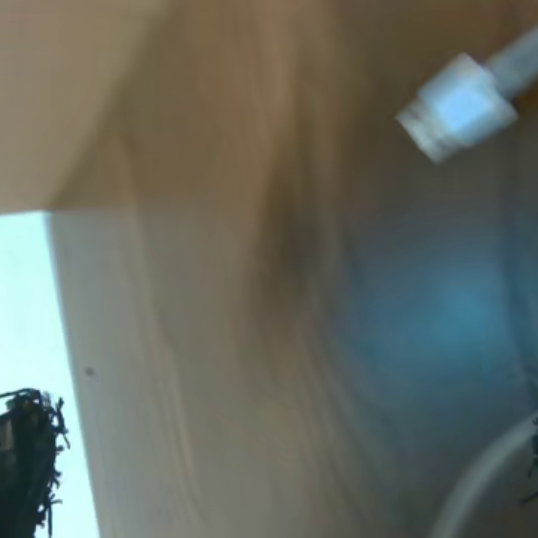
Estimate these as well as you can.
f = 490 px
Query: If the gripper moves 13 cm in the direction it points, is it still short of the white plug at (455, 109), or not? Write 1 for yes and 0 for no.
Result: 0
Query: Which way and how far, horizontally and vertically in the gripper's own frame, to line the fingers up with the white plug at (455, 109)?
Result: Right by 4.3 cm and up by 5.6 cm.
